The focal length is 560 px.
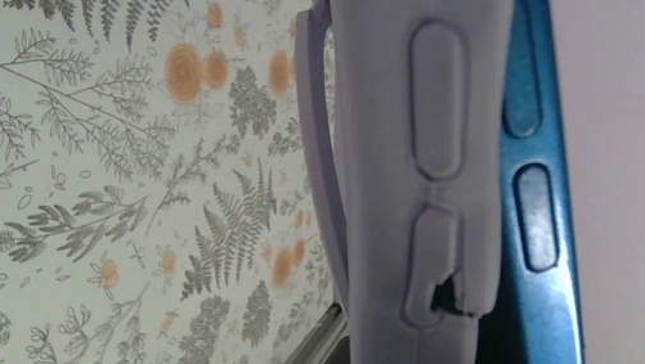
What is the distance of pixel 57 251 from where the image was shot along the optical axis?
0.313m

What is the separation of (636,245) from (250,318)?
0.467m

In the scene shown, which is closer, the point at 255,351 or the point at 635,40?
the point at 255,351

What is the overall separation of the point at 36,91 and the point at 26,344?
127mm

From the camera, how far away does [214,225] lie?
454 mm

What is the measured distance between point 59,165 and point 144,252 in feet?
0.305

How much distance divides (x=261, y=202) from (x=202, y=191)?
10.1 cm

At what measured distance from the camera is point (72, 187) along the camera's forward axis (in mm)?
319

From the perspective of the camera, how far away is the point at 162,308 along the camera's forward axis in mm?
405

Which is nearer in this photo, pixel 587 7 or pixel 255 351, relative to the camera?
pixel 255 351

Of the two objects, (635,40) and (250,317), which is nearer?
(250,317)

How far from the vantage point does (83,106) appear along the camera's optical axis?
0.318 metres

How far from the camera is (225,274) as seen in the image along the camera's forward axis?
1.572 ft

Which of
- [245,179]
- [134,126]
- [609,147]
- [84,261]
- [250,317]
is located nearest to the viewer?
[84,261]

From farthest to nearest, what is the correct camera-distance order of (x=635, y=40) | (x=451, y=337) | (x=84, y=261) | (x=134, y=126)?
(x=635, y=40) → (x=134, y=126) → (x=84, y=261) → (x=451, y=337)

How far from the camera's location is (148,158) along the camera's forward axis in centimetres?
37.4

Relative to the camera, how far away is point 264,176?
1.725 feet

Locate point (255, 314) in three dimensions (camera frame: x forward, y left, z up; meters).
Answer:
(0.537, 0.061, -0.124)

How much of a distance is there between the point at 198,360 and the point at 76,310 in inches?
5.80

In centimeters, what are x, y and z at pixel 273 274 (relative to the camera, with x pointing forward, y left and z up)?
(56.4, 4.6, -9.1)

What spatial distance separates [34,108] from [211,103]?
0.156 metres

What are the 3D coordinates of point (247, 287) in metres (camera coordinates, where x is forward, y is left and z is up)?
(0.517, 0.065, -0.095)

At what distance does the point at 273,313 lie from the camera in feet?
1.883
